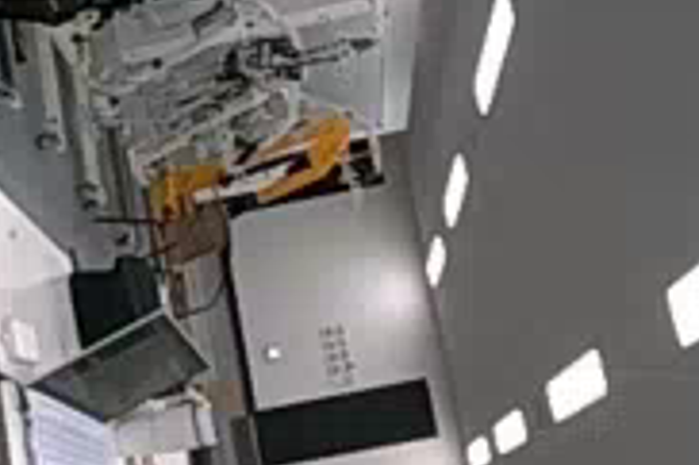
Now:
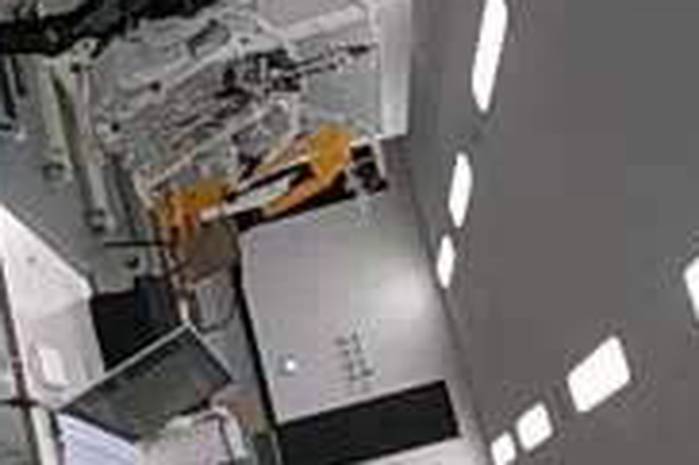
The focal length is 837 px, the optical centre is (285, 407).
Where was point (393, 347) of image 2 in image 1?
[378, 342]
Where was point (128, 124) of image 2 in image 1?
[127, 100]
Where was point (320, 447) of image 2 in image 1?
[298, 437]
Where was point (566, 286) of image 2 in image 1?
[551, 295]
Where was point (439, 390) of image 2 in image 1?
[420, 388]
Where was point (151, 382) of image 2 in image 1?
[123, 364]
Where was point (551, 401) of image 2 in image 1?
[528, 408]
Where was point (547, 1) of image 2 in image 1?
[553, 10]
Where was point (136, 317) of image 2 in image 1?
[116, 297]
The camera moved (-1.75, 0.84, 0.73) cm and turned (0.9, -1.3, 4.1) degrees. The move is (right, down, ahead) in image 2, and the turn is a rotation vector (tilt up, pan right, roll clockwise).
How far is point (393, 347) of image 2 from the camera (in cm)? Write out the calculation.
Same point in image 1: (378, 342)
Lens distortion: small
Without the rotation = (378, 342) rotated by (-0.9, 1.3, -4.1) degrees = (393, 348)
Shift in y = 348 − 347 = 1 px, too small to triangulate
Depth ≈ 898.3 cm
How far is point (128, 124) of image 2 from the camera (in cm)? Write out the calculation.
Same point in image 1: (127, 100)
Lens distortion: small
Without the rotation = (127, 100) rotated by (-0.9, 1.3, -4.1) degrees = (127, 127)
Shift in y = 127 − 124 = 3 px, too small to triangulate
Depth ≈ 523.1 cm
